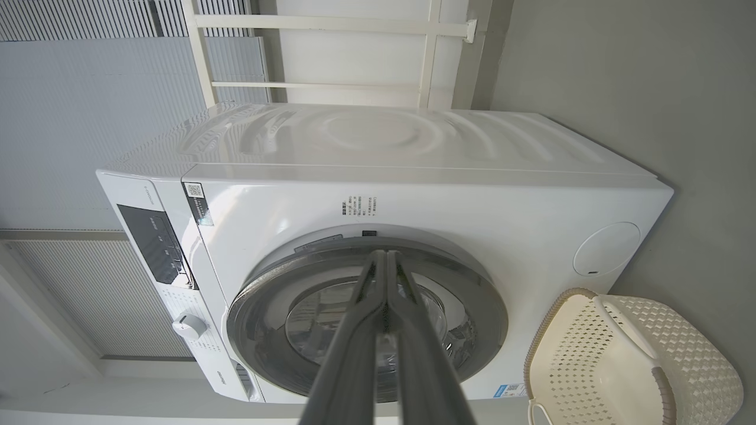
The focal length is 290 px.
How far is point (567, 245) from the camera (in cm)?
41.2
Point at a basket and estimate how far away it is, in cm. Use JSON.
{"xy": [626, 368], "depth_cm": 48.0}
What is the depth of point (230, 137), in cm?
47.6
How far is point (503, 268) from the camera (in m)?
0.435
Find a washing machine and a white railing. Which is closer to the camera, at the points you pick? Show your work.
Washing machine: at (261, 198), depth ≈ 36.5 cm
White railing: at (429, 27), depth ≈ 91.8 cm
Compare the depths: 36.5 < 91.8
Answer: washing machine
